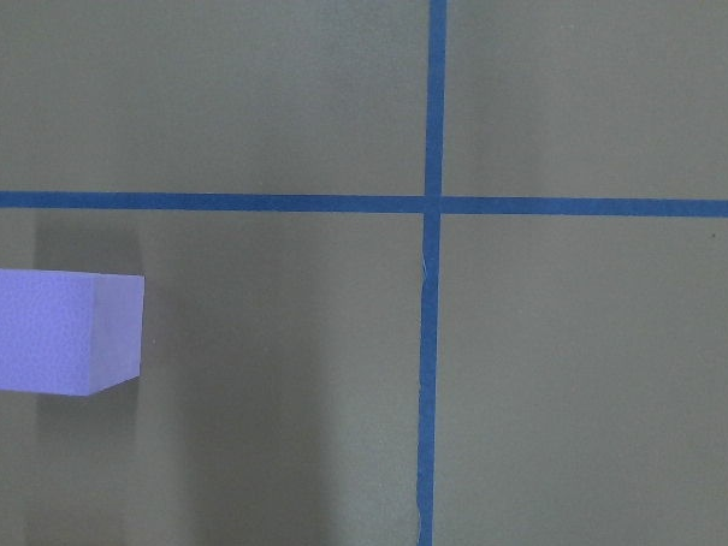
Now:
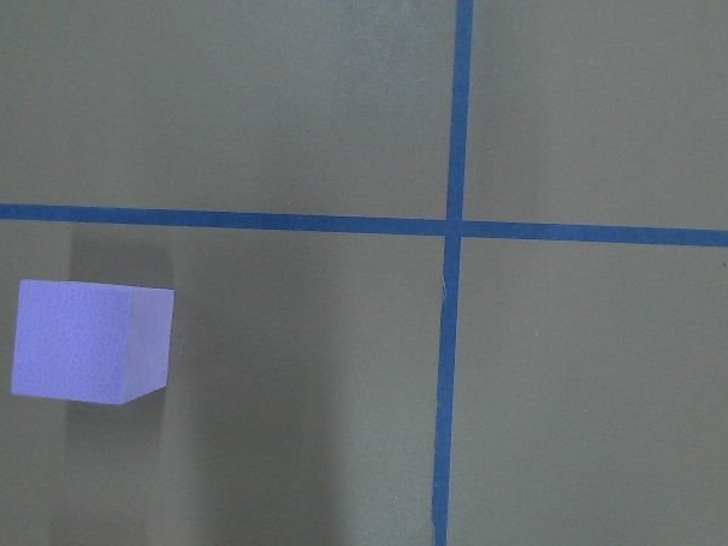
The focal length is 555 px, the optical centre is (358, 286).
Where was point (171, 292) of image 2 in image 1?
[140, 279]
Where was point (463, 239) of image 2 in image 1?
[443, 216]
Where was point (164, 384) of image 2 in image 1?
[136, 374]
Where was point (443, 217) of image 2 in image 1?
[421, 193]
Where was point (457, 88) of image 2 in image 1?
[433, 58]
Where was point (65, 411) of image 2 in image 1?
[36, 404]
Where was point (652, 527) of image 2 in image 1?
[643, 507]
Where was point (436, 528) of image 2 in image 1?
[421, 514]
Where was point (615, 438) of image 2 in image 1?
[603, 417]
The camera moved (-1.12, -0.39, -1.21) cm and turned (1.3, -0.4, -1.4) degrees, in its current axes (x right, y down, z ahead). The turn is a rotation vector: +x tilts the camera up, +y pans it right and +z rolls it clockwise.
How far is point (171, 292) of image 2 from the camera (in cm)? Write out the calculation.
In image 1: (140, 279)
Lens distortion: small
With the camera's turn undone = (140, 279) rotated by (-1.3, 0.4, 1.4) degrees = (145, 286)
Shift in x = 145 - 171 = -26 px
Pixels from centre = 145 - 358 = -213 px
Depth = (focal length × move right - pixels from centre × move ahead) / shift = (555 × (-1.12) - (-213) × (-1.21)) / (-26) = (-621.6 - 257.73) / (-26) = -879.33 / (-26) = 33.8 cm
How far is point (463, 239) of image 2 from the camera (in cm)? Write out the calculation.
In image 1: (443, 216)
Lens distortion: small
With the camera's turn undone = (443, 216) rotated by (-1.3, 0.4, 1.4) degrees = (448, 231)
Shift in x = 448 - 463 = -15 px
Pixels from centre = 448 - 358 = 90 px
Depth = (focal length × move right - pixels from centre × move ahead) / shift = (555 × (-1.12) - 90 × (-1.21)) / (-15) = (-621.6 - (-108.9)) / (-15) = -512.7 / (-15) = 34.2 cm
